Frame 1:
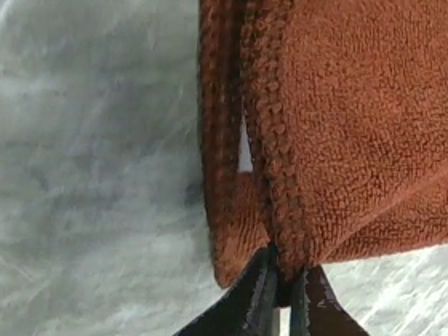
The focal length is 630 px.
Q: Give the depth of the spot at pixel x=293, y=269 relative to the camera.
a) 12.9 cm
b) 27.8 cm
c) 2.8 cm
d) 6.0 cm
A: a)
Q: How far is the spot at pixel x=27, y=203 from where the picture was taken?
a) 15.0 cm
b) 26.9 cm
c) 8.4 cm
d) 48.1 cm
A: a)
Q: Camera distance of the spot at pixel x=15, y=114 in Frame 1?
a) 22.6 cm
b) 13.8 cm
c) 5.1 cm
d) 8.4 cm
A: b)
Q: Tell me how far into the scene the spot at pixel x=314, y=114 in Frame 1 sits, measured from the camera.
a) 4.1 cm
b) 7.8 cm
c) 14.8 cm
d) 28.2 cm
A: c)
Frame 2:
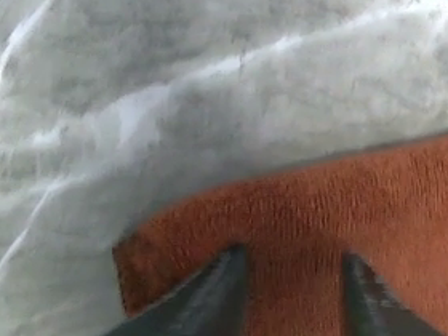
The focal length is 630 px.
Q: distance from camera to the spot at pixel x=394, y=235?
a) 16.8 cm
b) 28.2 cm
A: a)
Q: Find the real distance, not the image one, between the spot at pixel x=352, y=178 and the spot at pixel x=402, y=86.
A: 2.7 cm
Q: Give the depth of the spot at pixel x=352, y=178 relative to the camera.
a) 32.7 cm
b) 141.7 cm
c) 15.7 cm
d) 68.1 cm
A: c)
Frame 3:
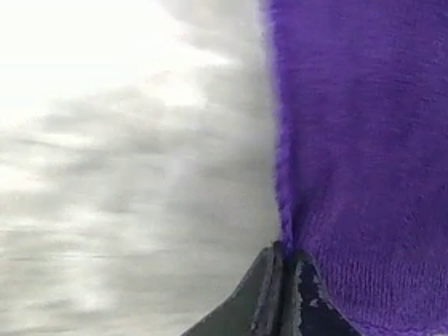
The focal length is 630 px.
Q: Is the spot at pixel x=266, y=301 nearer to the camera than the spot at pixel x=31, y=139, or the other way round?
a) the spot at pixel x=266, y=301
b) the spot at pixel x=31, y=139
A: a)
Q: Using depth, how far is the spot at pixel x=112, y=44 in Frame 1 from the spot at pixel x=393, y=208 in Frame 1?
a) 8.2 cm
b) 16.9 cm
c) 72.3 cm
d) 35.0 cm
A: a)
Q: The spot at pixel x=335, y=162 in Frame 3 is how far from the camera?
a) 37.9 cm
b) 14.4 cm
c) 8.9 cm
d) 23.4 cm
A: b)
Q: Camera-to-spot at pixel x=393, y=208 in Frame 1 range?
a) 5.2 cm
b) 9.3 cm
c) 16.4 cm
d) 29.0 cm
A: c)
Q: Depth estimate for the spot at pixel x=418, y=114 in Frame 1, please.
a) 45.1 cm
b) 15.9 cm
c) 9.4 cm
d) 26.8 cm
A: b)
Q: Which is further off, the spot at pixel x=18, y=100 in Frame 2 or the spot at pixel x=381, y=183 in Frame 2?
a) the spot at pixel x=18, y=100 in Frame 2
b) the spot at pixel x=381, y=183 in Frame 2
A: b)
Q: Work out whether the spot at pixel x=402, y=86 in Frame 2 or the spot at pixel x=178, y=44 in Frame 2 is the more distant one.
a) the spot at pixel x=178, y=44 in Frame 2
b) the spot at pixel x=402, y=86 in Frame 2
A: b)
